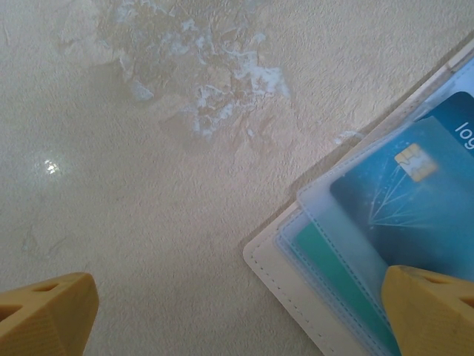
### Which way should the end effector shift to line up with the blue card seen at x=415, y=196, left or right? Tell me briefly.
My answer: right.

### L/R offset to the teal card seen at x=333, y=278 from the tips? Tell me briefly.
It's 3.4 centimeters to the right.

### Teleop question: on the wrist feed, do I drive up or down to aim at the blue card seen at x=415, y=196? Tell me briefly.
Should be up.

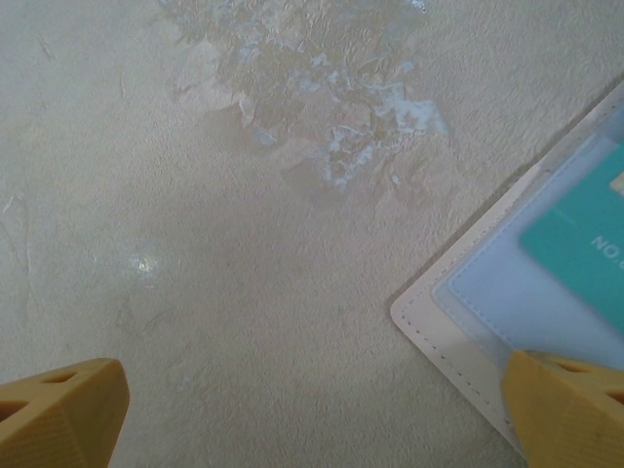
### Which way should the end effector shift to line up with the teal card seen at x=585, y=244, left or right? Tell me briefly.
My answer: right.

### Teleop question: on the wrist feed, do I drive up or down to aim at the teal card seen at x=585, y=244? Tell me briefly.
Should be up.

